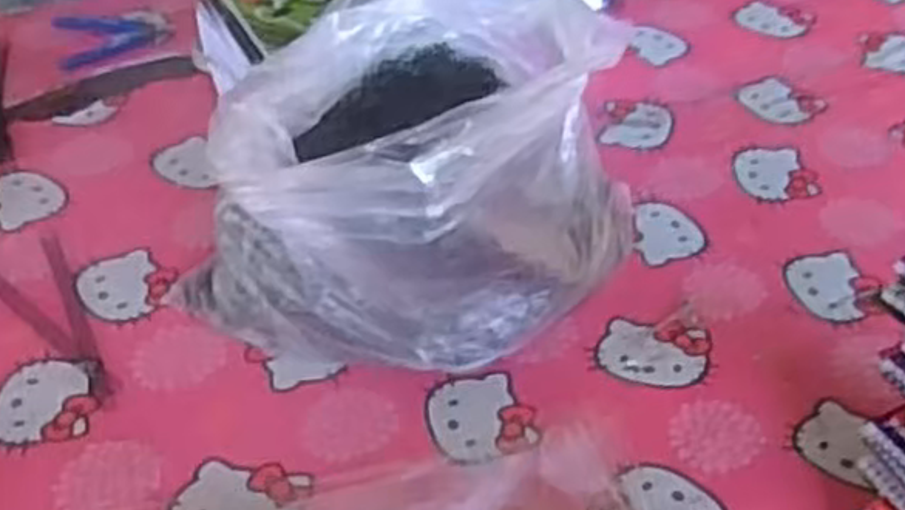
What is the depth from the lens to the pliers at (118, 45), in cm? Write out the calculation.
Edge pixels: (52, 21), (169, 29)
Actual span parallel to the image plane ≈ 12.1 cm
Apparent span = sqrt((169 - 52)^2 + (29 - 21)^2) = 117 px
Focal length ≈ 1120 px
Distance = focal length * actual span / apparent span = 1120 * 12.1 / 117 = 115.8 cm
